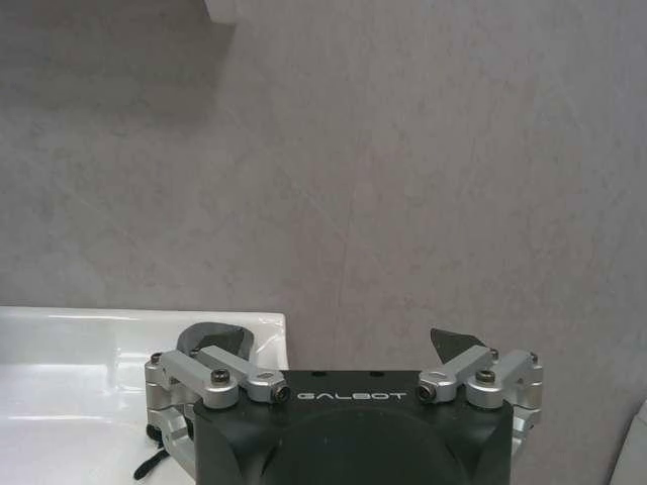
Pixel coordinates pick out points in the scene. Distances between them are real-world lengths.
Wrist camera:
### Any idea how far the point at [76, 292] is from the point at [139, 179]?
Straight line: 172 millimetres.

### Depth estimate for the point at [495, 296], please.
The depth is 621 millimetres.

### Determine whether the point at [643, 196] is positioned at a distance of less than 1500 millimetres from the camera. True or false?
true

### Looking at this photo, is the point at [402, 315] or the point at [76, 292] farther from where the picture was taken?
the point at [402, 315]

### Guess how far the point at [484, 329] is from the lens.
It's about 634 millimetres away.

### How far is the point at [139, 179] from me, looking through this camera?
Roughly 483 millimetres from the viewpoint.

